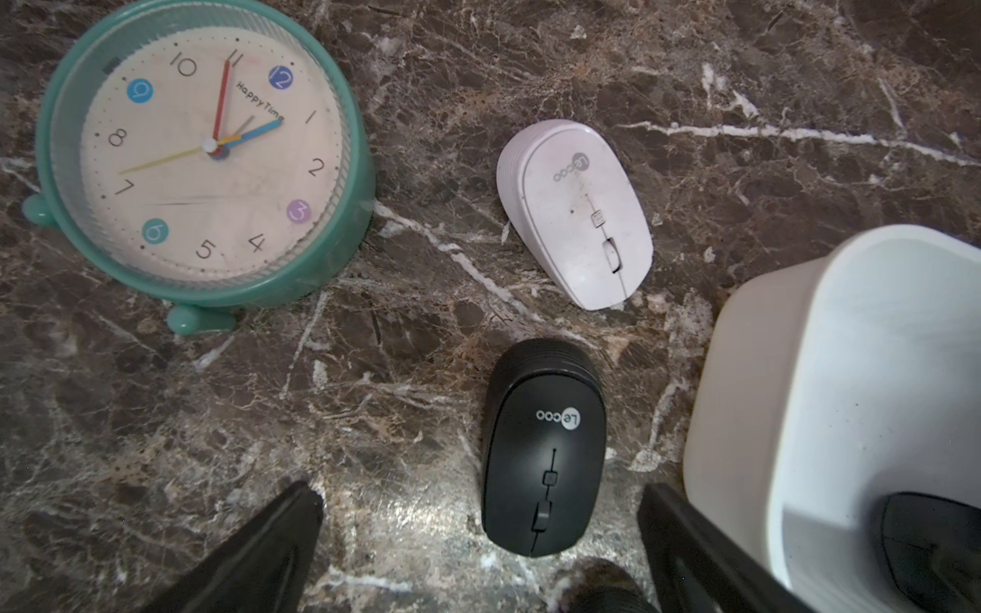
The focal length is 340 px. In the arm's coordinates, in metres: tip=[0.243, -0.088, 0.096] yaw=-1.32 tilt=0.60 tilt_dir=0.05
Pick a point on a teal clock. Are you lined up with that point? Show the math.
Teal clock: pixel (206, 171)
Where the gripper would land if lowered vertically: (457, 428)
Error right in the image ≈ -0.110 m
Error up in the image ≈ 0.111 m
Image right, in the arm's axes = (cos(yaw), sin(yaw)) = (cos(-1.32), sin(-1.32)) = (0.248, -0.969)
Image up, in the arm's axes = (-sin(yaw), cos(yaw)) = (0.969, 0.248)
Move = error right × image right + error up × image up = -0.110 × (0.248, -0.969) + 0.111 × (0.969, 0.248) = (0.080, 0.134) m
Goal = tip + move = (0.243, -0.088) + (0.080, 0.134) = (0.323, 0.046) m
Length of the move = √(0.080² + 0.134²) = 0.156 m
Lined up (within 0.02 m)? 0.156 ≥ 0.02, so no
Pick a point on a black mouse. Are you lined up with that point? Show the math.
Black mouse: pixel (546, 414)
Where the gripper would land if lowered vertically: (457, 428)
Error right in the image ≈ 0.038 m
Error up in the image ≈ 0.012 m
Image right, in the arm's axes = (cos(yaw), sin(yaw)) = (cos(-1.32), sin(-1.32)) = (0.248, -0.969)
Image up, in the arm's axes = (-sin(yaw), cos(yaw)) = (0.969, 0.248)
Move = error right × image right + error up × image up = 0.038 × (0.248, -0.969) + 0.012 × (0.969, 0.248) = (0.021, -0.034) m
Goal = tip + move = (0.243, -0.088) + (0.021, -0.034) = (0.264, -0.122) m
Length of the move = √(0.021² + (-0.034)²) = 0.040 m
Lined up (within 0.02 m)? 0.040 ≥ 0.02, so no
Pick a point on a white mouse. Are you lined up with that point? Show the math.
White mouse: pixel (570, 201)
Where the gripper would land if lowered vertically: (457, 428)
Error right in the image ≈ 0.052 m
Error up in the image ≈ 0.104 m
Image right, in the arm's axes = (cos(yaw), sin(yaw)) = (cos(-1.32), sin(-1.32)) = (0.248, -0.969)
Image up, in the arm's axes = (-sin(yaw), cos(yaw)) = (0.969, 0.248)
Move = error right × image right + error up × image up = 0.052 × (0.248, -0.969) + 0.104 × (0.969, 0.248) = (0.114, -0.025) m
Goal = tip + move = (0.243, -0.088) + (0.114, -0.025) = (0.357, -0.113) m
Length of the move = √(0.114² + (-0.025)²) = 0.117 m
Lined up (within 0.02 m)? 0.117 ≥ 0.02, so no
